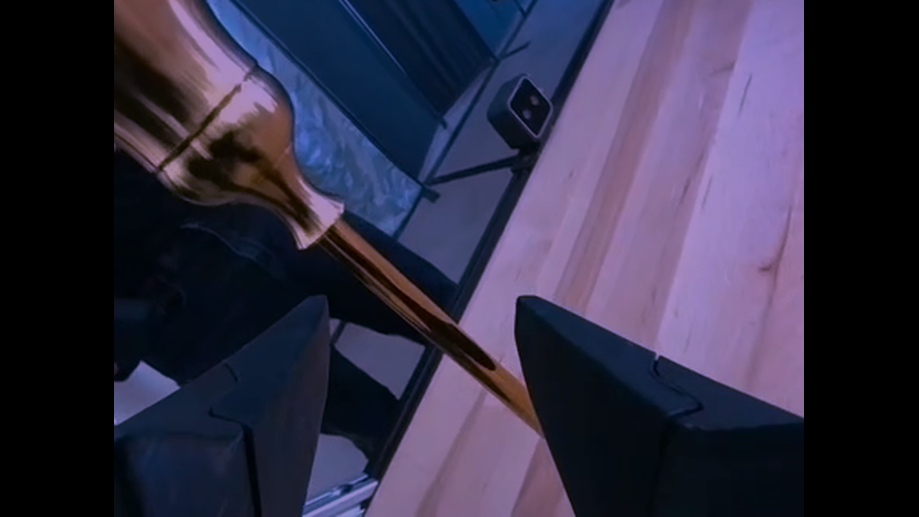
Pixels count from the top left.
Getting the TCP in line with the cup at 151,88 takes 39 mm left and 51 mm up.
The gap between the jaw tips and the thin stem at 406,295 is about 17 mm.
